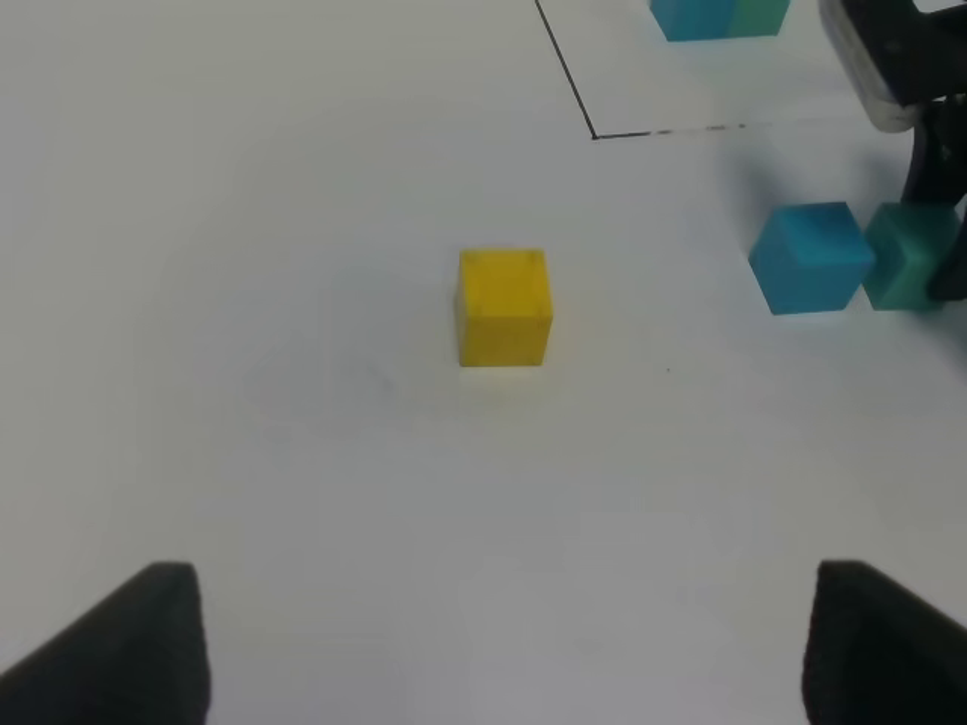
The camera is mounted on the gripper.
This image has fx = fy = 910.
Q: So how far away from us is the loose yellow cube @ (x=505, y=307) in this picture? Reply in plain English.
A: Maybe 412 mm.
